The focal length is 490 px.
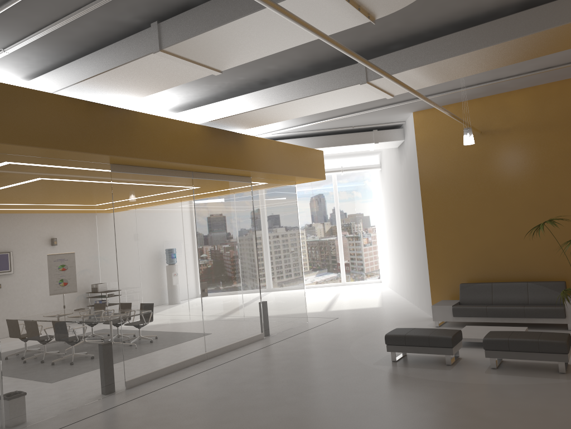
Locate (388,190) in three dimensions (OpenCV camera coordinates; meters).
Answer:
(3.17, -0.75, 15.23)

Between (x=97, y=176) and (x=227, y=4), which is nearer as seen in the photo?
(x=227, y=4)

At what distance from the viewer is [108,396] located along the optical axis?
685 centimetres

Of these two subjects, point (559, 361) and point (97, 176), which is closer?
point (559, 361)

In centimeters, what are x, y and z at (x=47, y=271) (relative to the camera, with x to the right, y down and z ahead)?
(-304, 72, 631)

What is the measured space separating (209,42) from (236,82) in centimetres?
261

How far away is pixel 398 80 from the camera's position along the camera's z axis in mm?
6109

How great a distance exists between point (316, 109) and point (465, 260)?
4750 mm

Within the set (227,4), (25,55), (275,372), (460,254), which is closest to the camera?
(227,4)

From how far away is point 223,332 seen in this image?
9.02 m

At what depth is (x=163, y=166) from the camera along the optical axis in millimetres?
7897

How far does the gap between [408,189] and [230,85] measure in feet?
19.3

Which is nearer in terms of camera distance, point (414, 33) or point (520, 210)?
point (414, 33)

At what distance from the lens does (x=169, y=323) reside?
26.1 ft

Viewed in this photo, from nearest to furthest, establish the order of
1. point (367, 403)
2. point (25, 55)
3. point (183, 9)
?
point (183, 9)
point (367, 403)
point (25, 55)

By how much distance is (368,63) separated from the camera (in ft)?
17.6

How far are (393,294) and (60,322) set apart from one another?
35.4ft

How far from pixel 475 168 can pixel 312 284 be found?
9.84 m

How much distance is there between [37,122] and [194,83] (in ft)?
8.49

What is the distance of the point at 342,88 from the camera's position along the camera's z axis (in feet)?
23.0

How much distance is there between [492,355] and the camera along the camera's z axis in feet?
21.6

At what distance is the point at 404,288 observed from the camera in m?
13.9

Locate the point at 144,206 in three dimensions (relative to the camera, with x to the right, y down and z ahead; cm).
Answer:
(-222, -13, 775)
